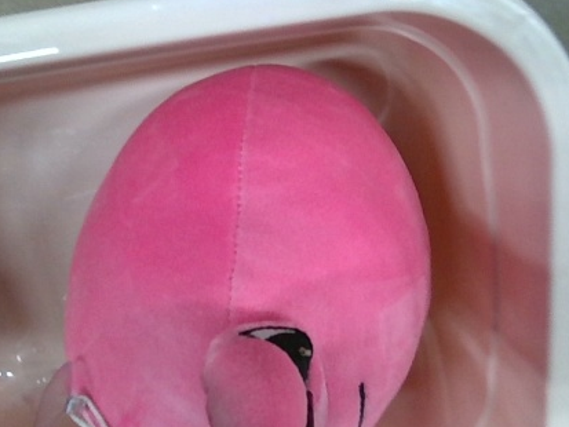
<question>Estimate how far from the lens the point at (466,247) is.</question>
<answer>~235 mm</answer>
<question>depth from camera for the point at (568,340)</question>
<answer>~166 mm</answer>
<question>Estimate depth: the point at (529,405).</question>
<answer>~188 mm</answer>
<question>What's the depth of the point at (414,19) in this frame?</question>
<answer>~144 mm</answer>
